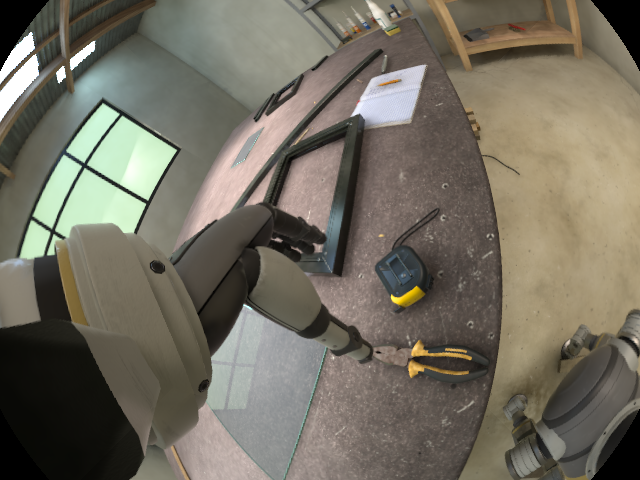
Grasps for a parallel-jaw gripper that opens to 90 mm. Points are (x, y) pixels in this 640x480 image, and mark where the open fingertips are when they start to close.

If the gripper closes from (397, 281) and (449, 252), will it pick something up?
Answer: No

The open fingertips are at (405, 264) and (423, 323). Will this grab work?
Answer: No

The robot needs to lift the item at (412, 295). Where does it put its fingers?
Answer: [[383, 295], [433, 260]]

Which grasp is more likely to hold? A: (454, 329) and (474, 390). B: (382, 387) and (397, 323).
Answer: A

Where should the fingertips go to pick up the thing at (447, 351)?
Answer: [[422, 384], [433, 334]]

